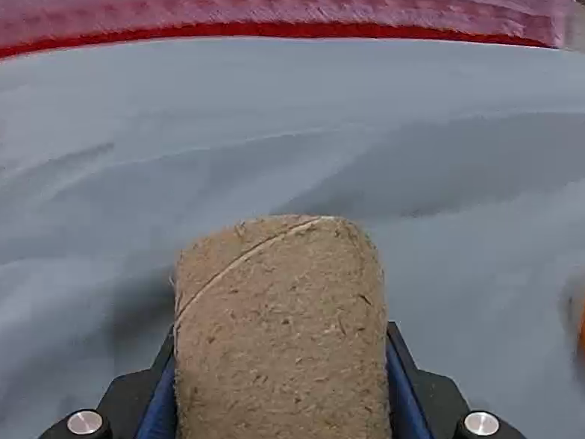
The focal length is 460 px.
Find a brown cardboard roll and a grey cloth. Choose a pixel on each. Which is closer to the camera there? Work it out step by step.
Brown cardboard roll: pixel (279, 301), depth ≈ 9.7 cm
Grey cloth: pixel (490, 170), depth ≈ 18.4 cm
Compare the depths: 9.7 < 18.4
Answer: brown cardboard roll
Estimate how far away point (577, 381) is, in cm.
12.6
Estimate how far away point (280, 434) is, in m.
0.08
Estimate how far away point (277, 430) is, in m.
0.08
